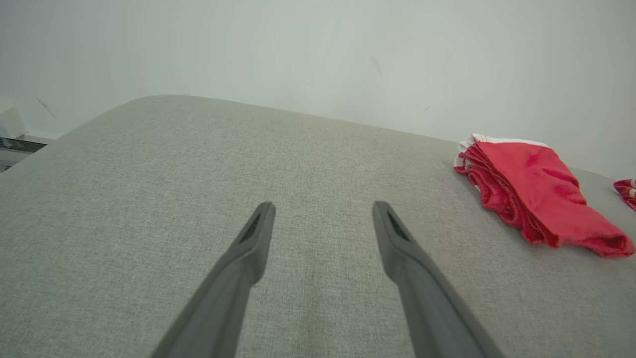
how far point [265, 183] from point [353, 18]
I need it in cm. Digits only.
44.6
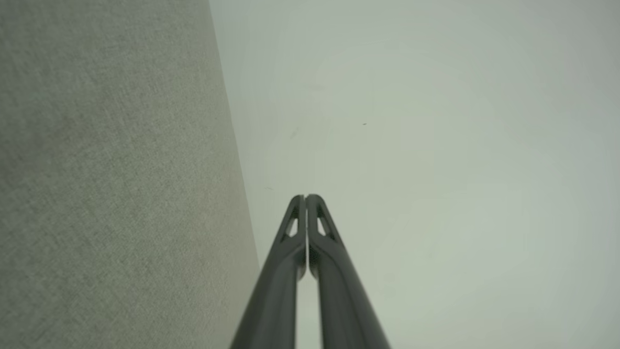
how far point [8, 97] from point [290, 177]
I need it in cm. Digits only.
55.3
